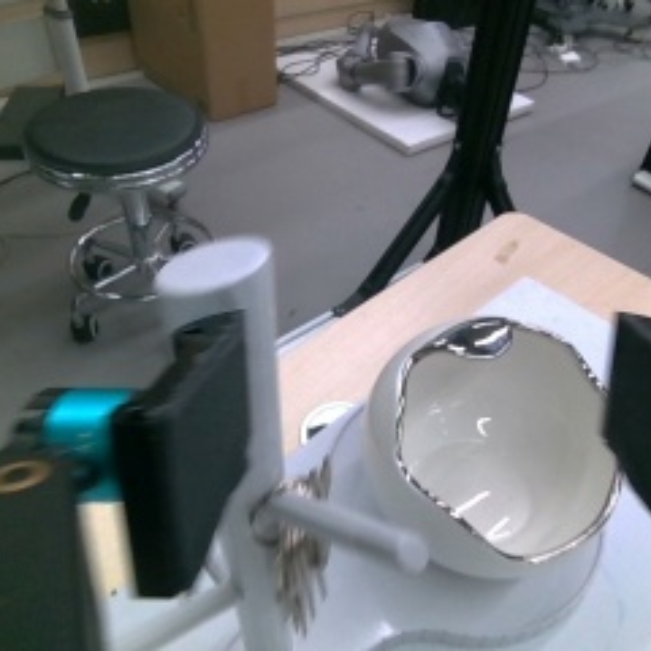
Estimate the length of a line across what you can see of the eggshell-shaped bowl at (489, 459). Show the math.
Real span: about 12.2 cm
Edges: (465, 320), (511, 576)
Span in pixels = sqrt((511 - 465)^2 + (576 - 320)^2) = 260 px
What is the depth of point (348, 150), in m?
1.978
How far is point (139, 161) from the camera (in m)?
0.988
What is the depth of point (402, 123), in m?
2.068
